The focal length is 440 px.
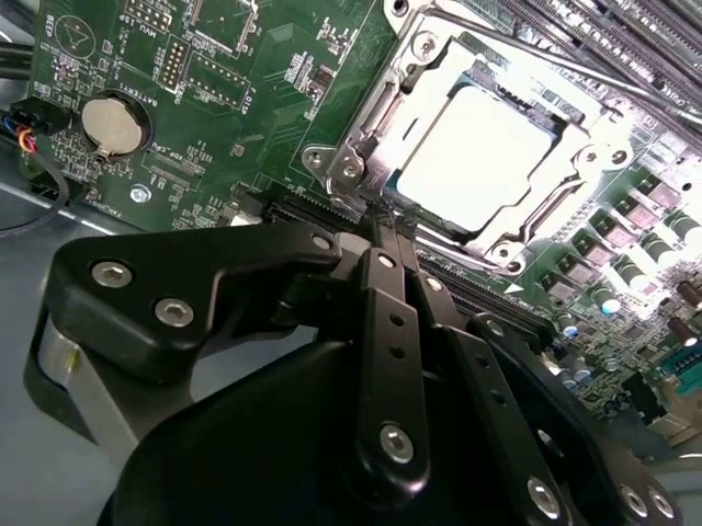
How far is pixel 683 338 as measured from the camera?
191mm

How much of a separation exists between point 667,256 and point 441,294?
0.110 m

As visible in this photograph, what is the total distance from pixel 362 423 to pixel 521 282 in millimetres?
145

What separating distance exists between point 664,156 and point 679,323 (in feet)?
0.280

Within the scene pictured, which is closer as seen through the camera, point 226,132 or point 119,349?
point 119,349

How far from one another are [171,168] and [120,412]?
0.118 metres

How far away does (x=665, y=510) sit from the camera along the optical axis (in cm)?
7.8

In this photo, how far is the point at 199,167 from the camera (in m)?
0.161

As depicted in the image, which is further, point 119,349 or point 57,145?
point 57,145

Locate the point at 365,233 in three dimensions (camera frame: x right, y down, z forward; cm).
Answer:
(0.6, -0.9, 14.6)

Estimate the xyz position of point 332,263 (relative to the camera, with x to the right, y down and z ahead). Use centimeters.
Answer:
(-0.4, 0.1, 11.1)

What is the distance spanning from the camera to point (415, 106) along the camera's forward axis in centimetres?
14.0

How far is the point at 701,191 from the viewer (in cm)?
16.2

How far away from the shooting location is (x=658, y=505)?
79mm

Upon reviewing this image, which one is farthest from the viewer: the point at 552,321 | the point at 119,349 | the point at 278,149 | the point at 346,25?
the point at 552,321

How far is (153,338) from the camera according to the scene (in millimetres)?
66

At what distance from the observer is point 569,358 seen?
211 mm

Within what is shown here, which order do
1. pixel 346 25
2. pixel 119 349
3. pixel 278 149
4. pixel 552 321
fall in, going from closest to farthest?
pixel 119 349 → pixel 346 25 → pixel 278 149 → pixel 552 321

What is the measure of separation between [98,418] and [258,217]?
3.79 inches

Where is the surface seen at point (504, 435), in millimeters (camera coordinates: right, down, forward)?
(26, 29, 73)

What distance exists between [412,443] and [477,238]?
0.117 m

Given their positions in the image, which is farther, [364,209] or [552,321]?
[552,321]

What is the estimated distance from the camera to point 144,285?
2.90 inches
